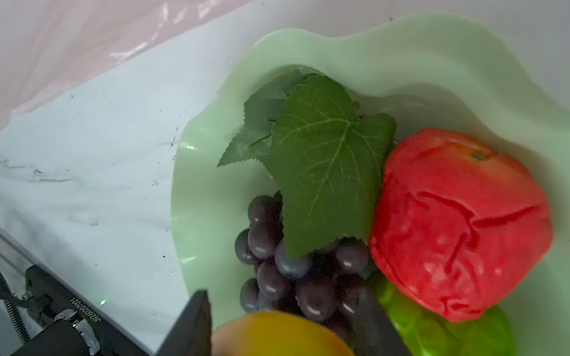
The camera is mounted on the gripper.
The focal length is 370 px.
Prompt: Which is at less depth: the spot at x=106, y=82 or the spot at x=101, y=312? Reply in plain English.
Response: The spot at x=106, y=82 is nearer the lens.

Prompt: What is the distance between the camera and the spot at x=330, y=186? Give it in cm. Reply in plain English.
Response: The camera is 16.5 centimeters from the spot at x=330, y=186.

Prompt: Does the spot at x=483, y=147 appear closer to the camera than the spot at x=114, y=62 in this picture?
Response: Yes.

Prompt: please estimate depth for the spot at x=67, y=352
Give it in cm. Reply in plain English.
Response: Roughly 39.9 centimeters.

